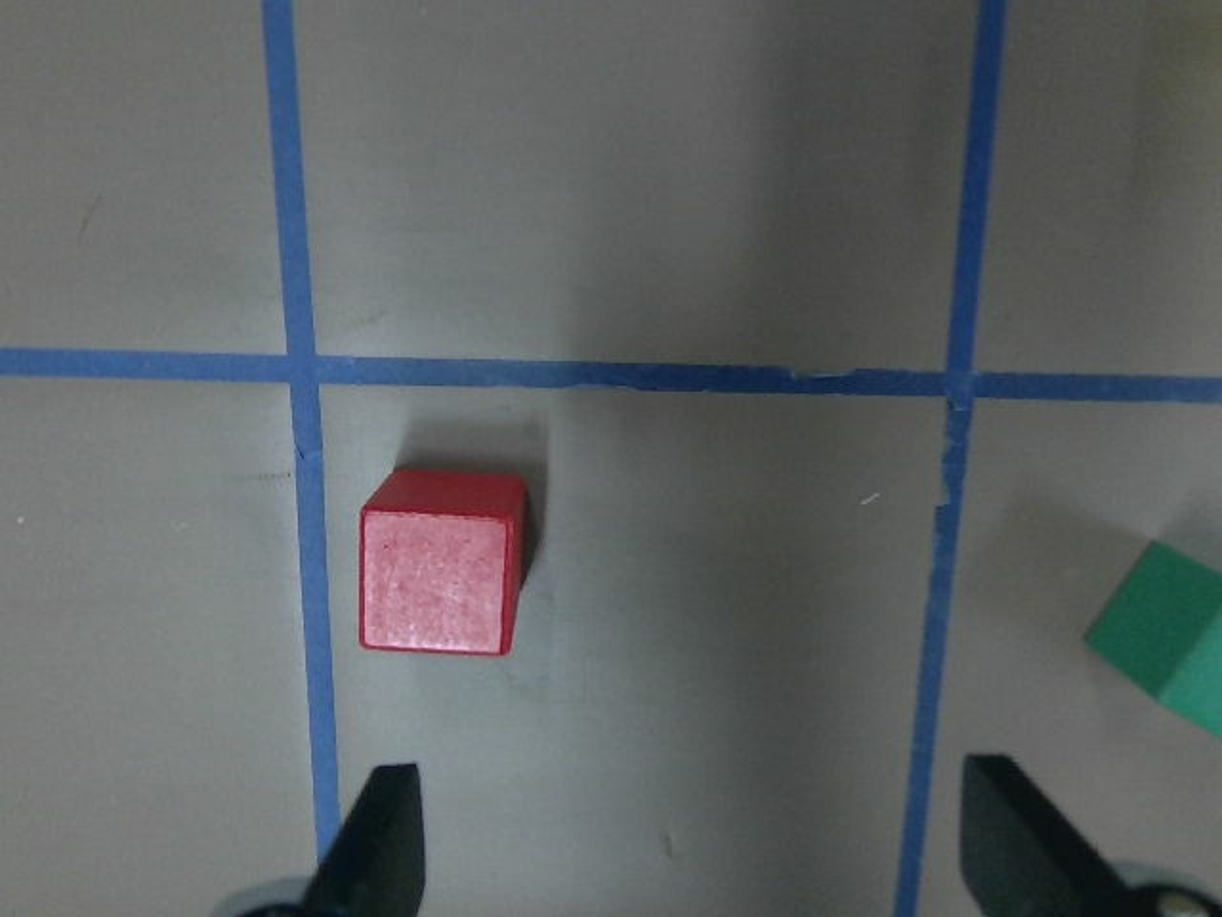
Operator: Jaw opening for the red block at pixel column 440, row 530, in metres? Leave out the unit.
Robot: 0.051
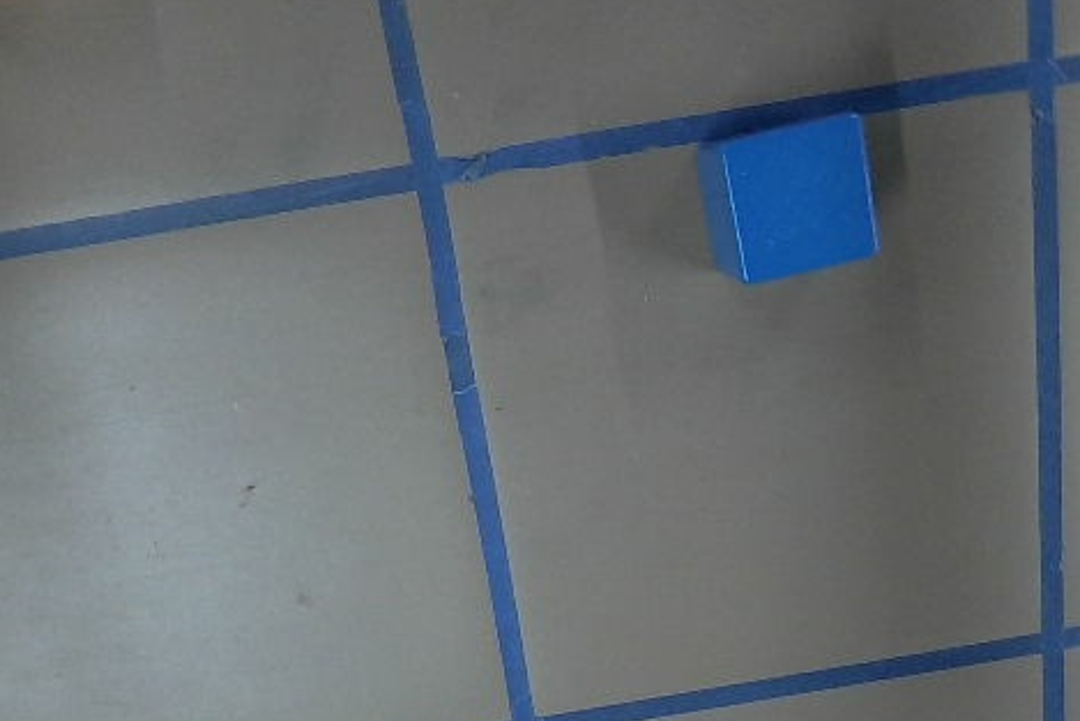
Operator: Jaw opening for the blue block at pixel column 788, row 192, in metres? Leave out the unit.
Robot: 0.058
